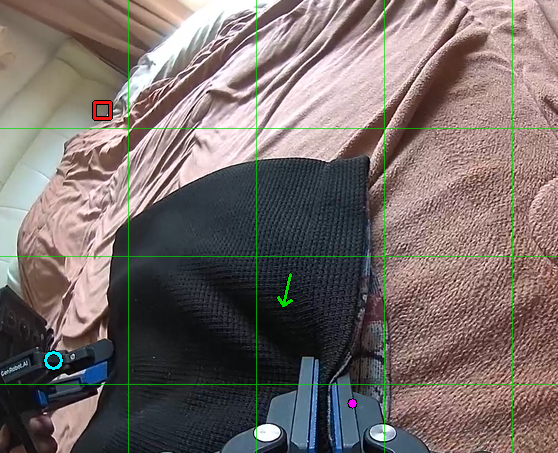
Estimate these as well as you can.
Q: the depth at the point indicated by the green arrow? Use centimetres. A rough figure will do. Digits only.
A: 14
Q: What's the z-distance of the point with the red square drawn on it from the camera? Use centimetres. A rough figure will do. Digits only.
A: 145
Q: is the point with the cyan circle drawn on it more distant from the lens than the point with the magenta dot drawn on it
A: Yes.
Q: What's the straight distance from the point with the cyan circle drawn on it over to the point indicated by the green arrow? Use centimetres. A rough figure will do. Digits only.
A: 22
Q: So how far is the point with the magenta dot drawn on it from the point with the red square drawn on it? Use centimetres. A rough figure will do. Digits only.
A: 177
